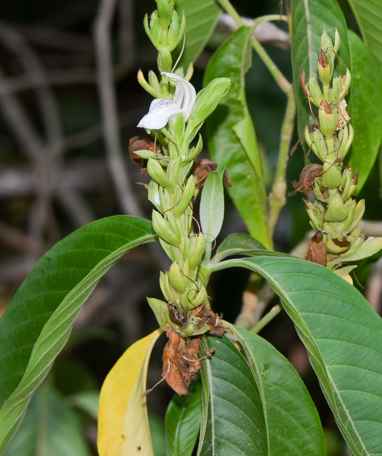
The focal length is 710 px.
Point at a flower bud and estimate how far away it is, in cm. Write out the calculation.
Location: (209, 100)
Edge pixels: (192, 126), (225, 77)
Apparent size = √((225 - 192)² + (126 - 77)²) = 59 px
True size ≈ 1.9 cm
Depth = focal length × true size / apparent size = 710 × 1.9 / 59 = 22.9 cm
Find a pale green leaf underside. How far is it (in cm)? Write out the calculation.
Location: (212, 206)
Edge pixels: (210, 241), (214, 171)
Apparent size = √((214 - 210)² + (241 - 171)²) = 70 px
True size ≈ 2.5 cm
Depth = focal length × true size / apparent size = 710 × 2.5 / 70 = 25.4 cm
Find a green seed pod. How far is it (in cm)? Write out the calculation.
Location: (185, 197)
Edge pixels: (176, 216), (193, 177)
Apparent size = √((193 - 176)² + (216 - 177)²) = 43 px
True size ≈ 1.4 cm
Depth = focal length × true size / apparent size = 710 × 1.4 / 43 = 23.1 cm
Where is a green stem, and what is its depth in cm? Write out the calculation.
Location: (281, 162)
Edge pixels: (272, 232), (292, 88)
Apparent size = √((292 - 272)² + (232 - 88)²) = 145 px
True size ≈ 6.4 cm
Depth = focal length × true size / apparent size = 710 × 6.4 / 145 = 31.3 cm
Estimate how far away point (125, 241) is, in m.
0.265
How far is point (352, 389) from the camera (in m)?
0.235
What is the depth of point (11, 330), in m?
0.279
